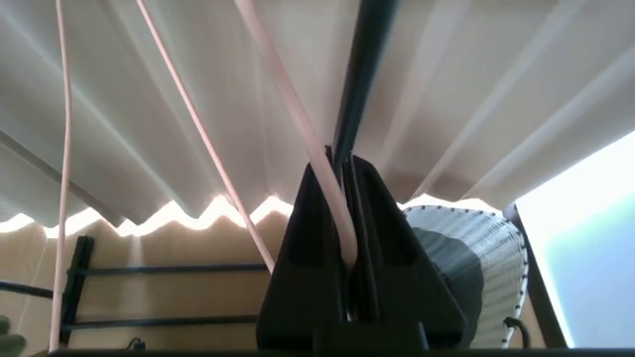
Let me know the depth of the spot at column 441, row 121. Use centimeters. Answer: 79.1 cm
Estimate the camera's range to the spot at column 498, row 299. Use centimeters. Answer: 70.8 cm
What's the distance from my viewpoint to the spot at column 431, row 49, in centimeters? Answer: 56.4 cm
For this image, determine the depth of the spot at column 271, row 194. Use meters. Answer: 1.029 m
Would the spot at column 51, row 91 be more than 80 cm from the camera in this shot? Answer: no
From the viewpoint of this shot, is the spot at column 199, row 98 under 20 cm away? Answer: no
